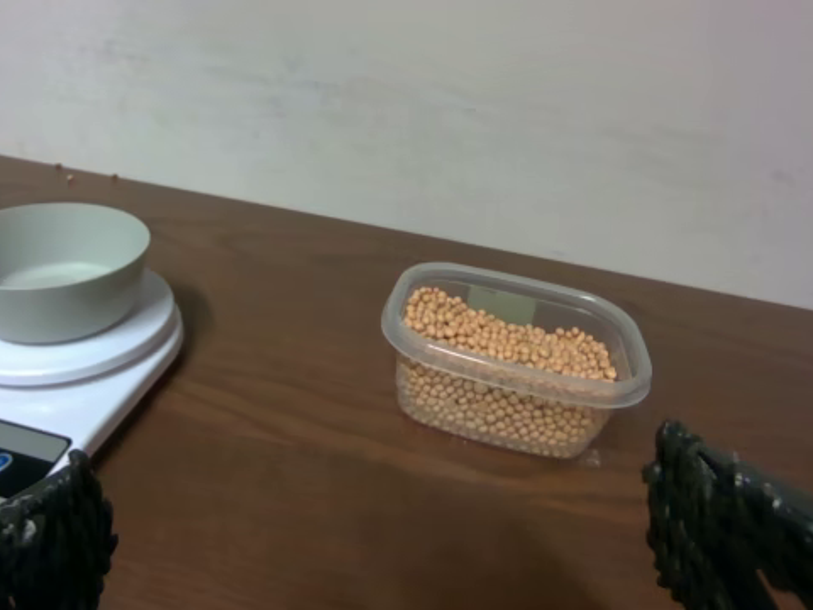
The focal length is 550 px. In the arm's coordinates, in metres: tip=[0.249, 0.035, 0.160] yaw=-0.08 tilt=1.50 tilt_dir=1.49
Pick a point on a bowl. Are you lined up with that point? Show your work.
Bowl: at (38, 263)
Where the gripper would land if it went straight down: below the picture
Error right in the picture ≈ -0.217 m
Error up in the picture ≈ 0.278 m
Picture right, in the arm's axes = (cos(yaw), sin(yaw)) = (cos(-0.08), sin(-0.08)) = (0.997, -0.080)
Picture up, in the arm's axes = (-sin(yaw), cos(yaw)) = (0.080, 0.997)
Move = error right × picture right + error up × picture up = -0.217 × (0.997, -0.080) + 0.278 × (0.080, 0.997) = (-0.194, 0.295) m
New position = tip + move = (0.249, 0.035) + (-0.194, 0.295) = (0.055, 0.330) m
Distance to move = √((-0.194)² + 0.295²) = 0.353 m
Lined up (within 0.02 m)? 0.353 ≥ 0.02, so no
